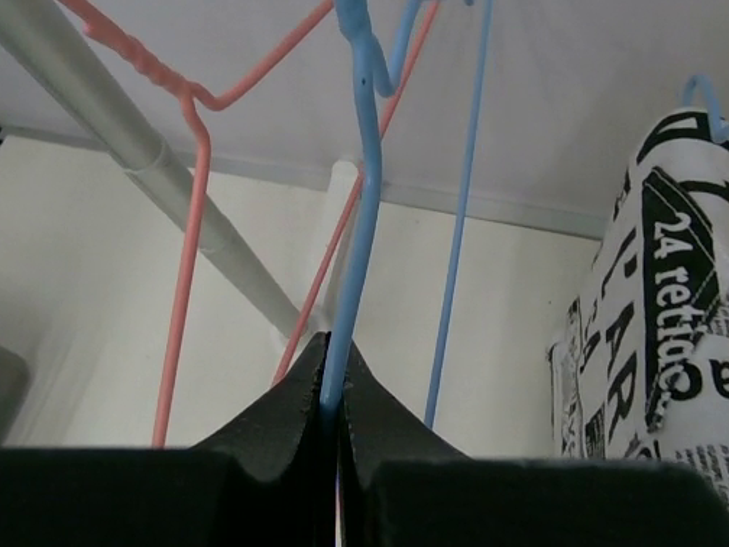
Distance from camera: which is greater, the surface at (x=70, y=456) or the surface at (x=256, y=16)?
=> surface at (x=256, y=16)
How far into the scene is the surface at (x=278, y=293), counting from the camera? Use cm. Digits only.
=> 40.5
From the camera, how far is the surface at (x=519, y=332)? Use cm. Digits only.
=> 50.6
What distance is there between the surface at (x=151, y=47) and the surface at (x=70, y=456)? Use cm. Digits only.
=> 52.8
I'm trying to tell which is farther from the camera, the surface at (x=151, y=47) or the surface at (x=648, y=190).
=> surface at (x=151, y=47)
Checking: how far is the surface at (x=185, y=401) from my camera right now? Use cm. Digits only.
=> 54.5
